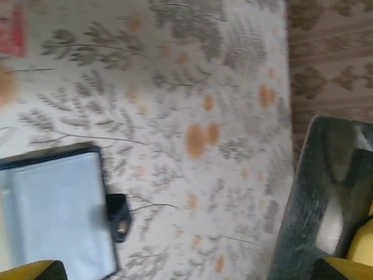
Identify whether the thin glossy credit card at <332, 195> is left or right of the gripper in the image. right
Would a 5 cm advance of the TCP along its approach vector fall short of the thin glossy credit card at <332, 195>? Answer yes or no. no
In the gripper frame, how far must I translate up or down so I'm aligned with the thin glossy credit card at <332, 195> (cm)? up 0.9 cm
